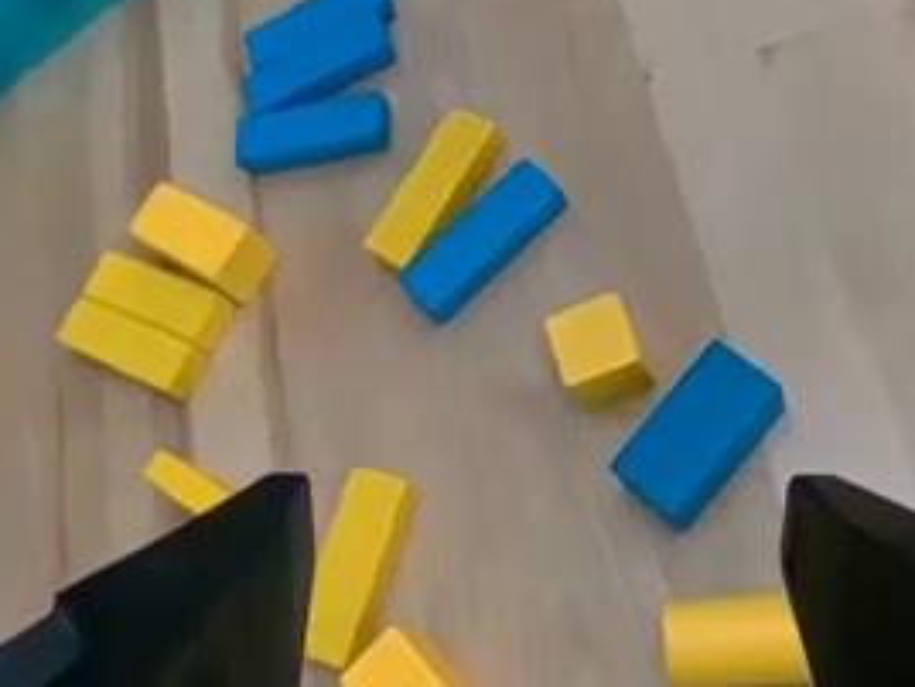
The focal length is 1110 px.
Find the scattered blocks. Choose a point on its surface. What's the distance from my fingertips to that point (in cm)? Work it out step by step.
Where the fingertips would meet: pixel (565, 511), depth ~ 10.9 cm
Scattered blocks: pixel (394, 220), depth ~ 47.8 cm
Ahead = object depth - fingertip depth = 47.8 - 10.9 = 36.9 cm
Right of the fingertips ~ -3.8 cm
Down from the fingertips ~ -6.3 cm
Distance = sqrt(ahead**2 + right**2 + down**2) = sqrt(36.9**2 + (-3.8)**2 + (-6.3)**2) = 37.6 cm
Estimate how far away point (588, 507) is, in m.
0.42
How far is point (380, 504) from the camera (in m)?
0.43
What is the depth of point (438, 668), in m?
0.40
